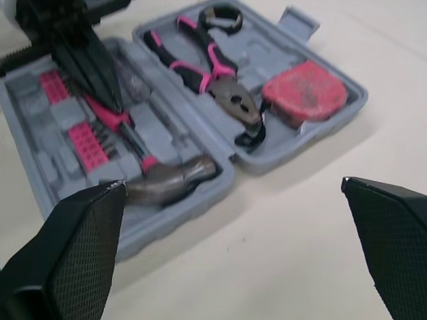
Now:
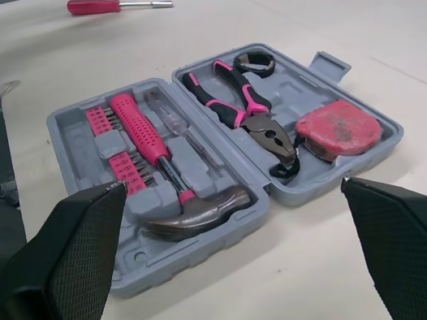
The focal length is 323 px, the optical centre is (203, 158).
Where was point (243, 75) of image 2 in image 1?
[209, 32]
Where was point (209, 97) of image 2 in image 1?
[173, 58]
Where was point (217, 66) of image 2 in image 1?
[181, 22]
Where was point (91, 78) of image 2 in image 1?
hidden
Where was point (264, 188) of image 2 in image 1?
[229, 158]
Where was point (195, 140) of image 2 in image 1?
[158, 108]
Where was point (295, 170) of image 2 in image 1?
[260, 138]
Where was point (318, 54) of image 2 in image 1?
[287, 9]
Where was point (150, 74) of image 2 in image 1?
[109, 31]
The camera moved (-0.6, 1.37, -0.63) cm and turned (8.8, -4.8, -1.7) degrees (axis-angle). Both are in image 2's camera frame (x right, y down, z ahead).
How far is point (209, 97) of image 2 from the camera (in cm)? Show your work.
Same point in image 1: (173, 58)
Lens distortion: small
With the camera's turn undone = (173, 58) rotated by (-8.8, 4.8, 1.7) degrees = (203, 110)
Parallax in y = 110 - 97 = 13 px
Pixels from centre = 110 - 158 = -48 px
Depth = (focal length × move down - pixels from centre × move ahead) / parallax = (323 × 1.37 - (-48) × (-0.63)) / 13 = (442.51 - 30.24) / 13 = 412.27 / 13 = 31.7 cm
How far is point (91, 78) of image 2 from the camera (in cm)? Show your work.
Same point in image 1: hidden, so can't triangulate
Depth by eye ≈ 38.2 cm
